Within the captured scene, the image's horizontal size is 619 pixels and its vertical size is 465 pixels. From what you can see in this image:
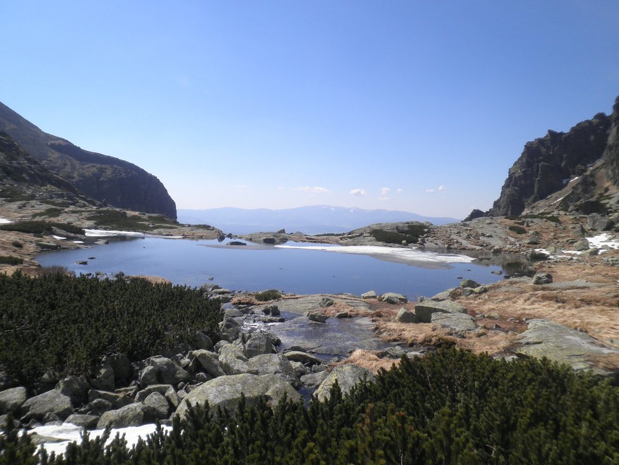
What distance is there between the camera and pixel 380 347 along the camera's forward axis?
14.2 meters

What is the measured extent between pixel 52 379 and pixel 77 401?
3.50 ft

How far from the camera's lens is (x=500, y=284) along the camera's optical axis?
2589 cm

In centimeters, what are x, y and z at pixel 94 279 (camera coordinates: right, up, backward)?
(-1234, -271, -1844)

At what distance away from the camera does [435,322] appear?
16281 mm

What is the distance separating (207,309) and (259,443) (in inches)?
504

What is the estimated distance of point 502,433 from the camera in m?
4.48

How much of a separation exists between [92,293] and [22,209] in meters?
78.7

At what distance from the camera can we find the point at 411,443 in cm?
398

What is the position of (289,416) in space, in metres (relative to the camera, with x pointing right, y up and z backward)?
(-0.32, -2.93, -5.12)

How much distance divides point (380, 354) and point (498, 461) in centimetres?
926

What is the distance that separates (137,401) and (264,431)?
495 cm

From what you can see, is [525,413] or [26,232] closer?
[525,413]

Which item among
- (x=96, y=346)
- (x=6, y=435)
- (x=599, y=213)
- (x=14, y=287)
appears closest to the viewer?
(x=6, y=435)

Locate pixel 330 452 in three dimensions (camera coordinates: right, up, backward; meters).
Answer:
(0.28, -2.85, -4.17)

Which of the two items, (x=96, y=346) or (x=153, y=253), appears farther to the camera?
(x=153, y=253)

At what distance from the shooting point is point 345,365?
9.82 meters

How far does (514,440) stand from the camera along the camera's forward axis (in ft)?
13.4

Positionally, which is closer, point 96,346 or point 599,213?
point 96,346

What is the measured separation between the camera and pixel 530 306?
18047 millimetres

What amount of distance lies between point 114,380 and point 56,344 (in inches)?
72.4

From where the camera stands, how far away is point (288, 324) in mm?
18453

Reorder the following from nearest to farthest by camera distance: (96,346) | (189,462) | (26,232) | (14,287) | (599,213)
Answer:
(189,462), (96,346), (14,287), (26,232), (599,213)
